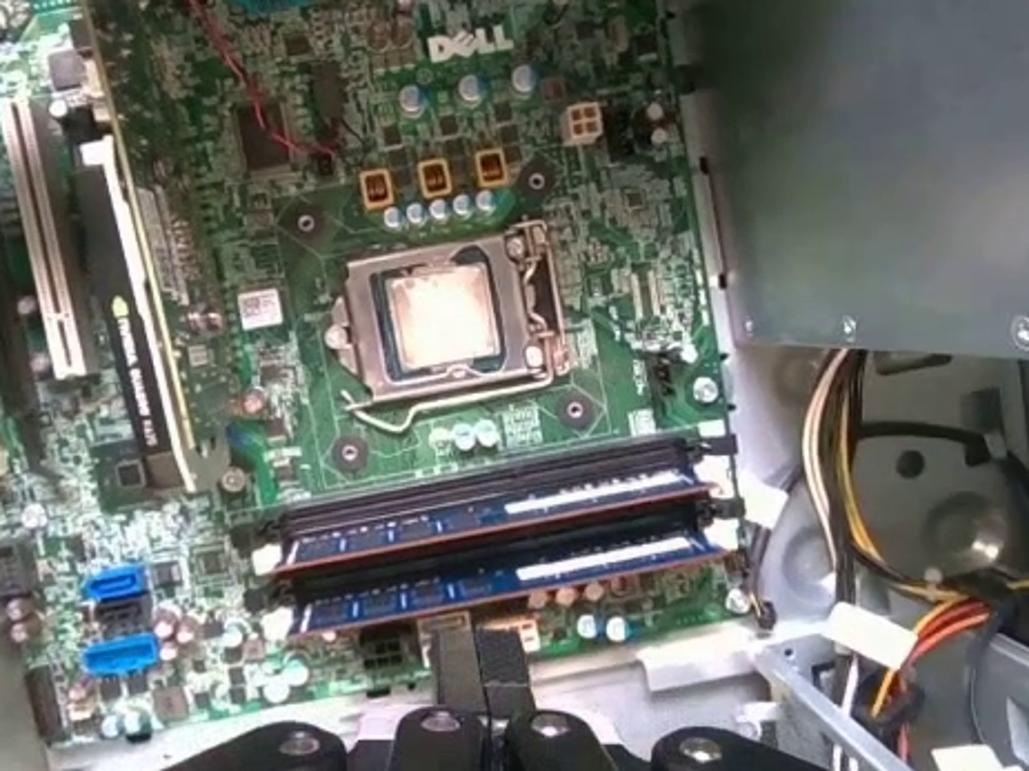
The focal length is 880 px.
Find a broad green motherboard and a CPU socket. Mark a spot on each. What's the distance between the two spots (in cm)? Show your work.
Broad green motherboard: pixel (381, 201), depth ≈ 27.6 cm
CPU socket: pixel (438, 323), depth ≈ 27.9 cm
Gap across the image ≈ 4.2 cm
Depth gap = 27.9 − 27.6 = 0.3 cm
Distance = √(gap across the image² + depth gap²) = √(4.2² + 0.3²) = 4.2 cm
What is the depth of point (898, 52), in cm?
18.1
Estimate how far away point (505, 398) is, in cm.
28.7
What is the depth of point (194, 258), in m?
0.251
